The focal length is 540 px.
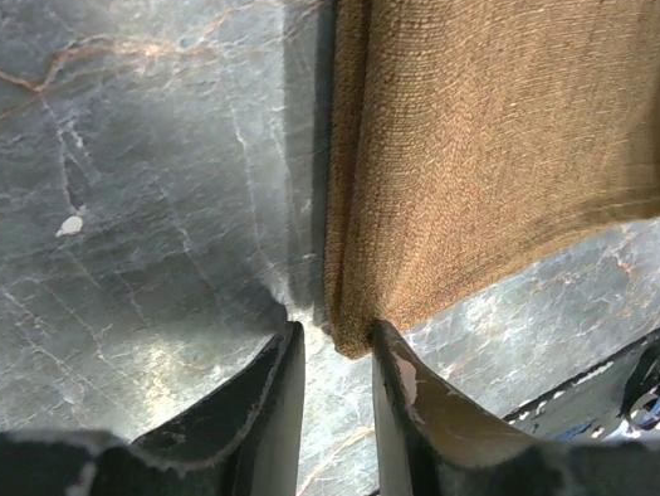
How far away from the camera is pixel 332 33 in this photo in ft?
0.371

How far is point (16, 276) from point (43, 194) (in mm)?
17

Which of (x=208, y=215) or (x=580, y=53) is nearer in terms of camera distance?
(x=208, y=215)

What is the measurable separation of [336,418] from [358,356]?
1.43 inches

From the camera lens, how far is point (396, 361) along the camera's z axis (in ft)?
0.356

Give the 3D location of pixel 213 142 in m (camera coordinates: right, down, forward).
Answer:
(-0.023, -0.021, 0.110)

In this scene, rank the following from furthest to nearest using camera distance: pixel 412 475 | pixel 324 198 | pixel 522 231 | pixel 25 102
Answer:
pixel 522 231
pixel 324 198
pixel 25 102
pixel 412 475

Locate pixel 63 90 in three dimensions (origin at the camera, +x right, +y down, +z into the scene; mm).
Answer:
(-44, -26, 90)

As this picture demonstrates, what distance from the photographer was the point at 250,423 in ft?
0.262

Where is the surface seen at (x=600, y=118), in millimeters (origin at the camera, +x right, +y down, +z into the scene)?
(91, -43, 180)

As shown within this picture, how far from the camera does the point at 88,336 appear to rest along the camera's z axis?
116mm

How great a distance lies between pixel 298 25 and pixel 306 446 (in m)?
0.139

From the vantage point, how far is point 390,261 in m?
0.145

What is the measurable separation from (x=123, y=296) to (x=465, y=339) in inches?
5.65

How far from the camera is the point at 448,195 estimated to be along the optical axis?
15.1cm

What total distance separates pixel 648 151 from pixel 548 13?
10.1 cm

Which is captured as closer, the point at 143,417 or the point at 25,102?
the point at 25,102

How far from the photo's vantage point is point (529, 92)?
0.153 m

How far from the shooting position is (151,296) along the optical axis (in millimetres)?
120

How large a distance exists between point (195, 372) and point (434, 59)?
95 mm

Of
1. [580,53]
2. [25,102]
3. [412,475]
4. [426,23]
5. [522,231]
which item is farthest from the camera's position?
[522,231]

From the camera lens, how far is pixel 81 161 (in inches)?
3.84
